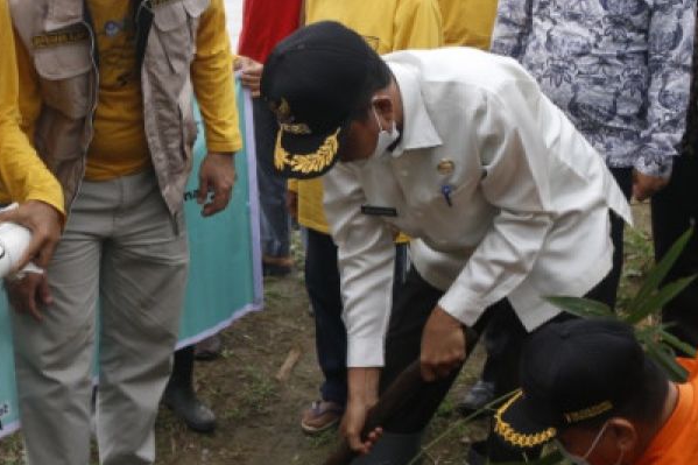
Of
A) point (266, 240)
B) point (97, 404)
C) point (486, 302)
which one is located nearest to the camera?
point (486, 302)

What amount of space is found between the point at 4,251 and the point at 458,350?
1.04 metres

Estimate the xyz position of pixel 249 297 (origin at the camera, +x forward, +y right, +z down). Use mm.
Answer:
(4950, -375, 247)

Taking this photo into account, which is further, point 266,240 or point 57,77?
point 266,240

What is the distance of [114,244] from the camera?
3.52 metres

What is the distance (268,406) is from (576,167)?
1.80 metres

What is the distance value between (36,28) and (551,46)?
170cm

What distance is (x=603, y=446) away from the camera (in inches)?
95.1

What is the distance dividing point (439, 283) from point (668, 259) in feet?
1.99

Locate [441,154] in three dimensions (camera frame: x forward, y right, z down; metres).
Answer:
(2.95, 0.20, -0.17)

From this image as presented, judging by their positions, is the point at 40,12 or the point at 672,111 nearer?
the point at 40,12

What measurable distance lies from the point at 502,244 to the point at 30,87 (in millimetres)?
1243

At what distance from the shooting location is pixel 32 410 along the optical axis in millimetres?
3417

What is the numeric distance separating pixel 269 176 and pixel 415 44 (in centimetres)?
157

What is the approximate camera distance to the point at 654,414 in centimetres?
241

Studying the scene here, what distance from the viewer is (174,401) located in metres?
4.43

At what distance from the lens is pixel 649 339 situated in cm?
299

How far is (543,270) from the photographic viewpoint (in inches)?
123

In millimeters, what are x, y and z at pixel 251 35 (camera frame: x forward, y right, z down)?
(5361, -400, -803)

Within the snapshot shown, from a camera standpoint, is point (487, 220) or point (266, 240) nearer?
point (487, 220)

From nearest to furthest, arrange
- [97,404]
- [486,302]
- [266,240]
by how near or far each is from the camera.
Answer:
[486,302]
[97,404]
[266,240]

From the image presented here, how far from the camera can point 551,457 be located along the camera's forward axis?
277cm

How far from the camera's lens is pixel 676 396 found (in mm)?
2455
